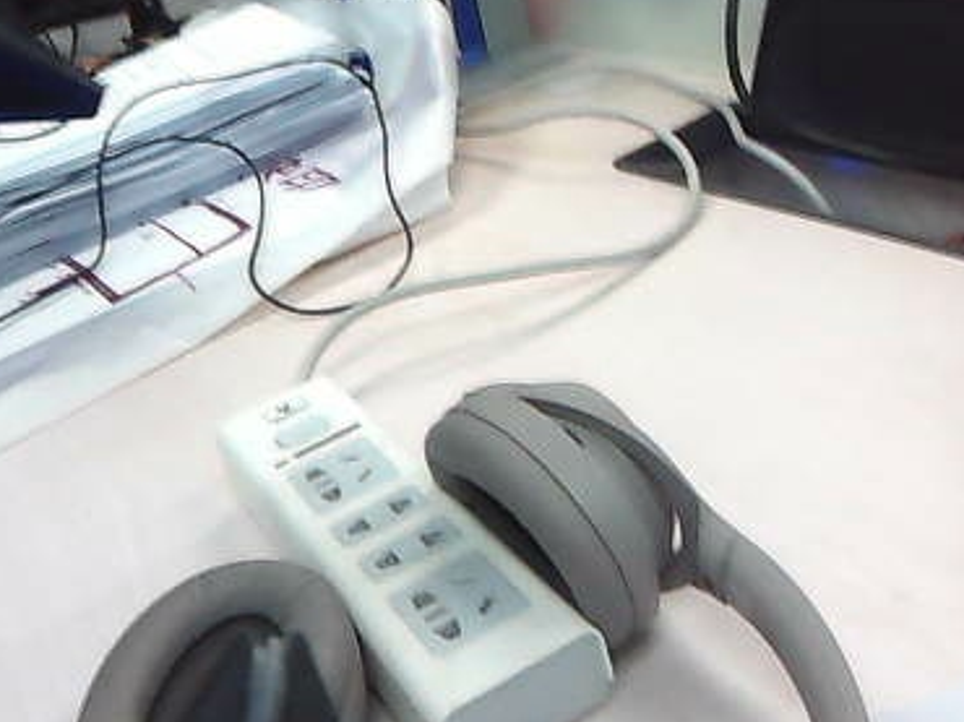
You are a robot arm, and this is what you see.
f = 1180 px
The axial distance from the jaws to the button at <300, 431> is 28.7 cm.
To be in line with the off-white power strip at <485, 665>, the fingertips should slide 3.6 cm to the right.
Judging by the wrist camera, the tool tip reaches alignment with the off-white power strip at <485, 665> by moving down.
Only counting the approach direction, the off-white power strip at <485, 665> is forward of the fingertip plane by 15.4 cm.
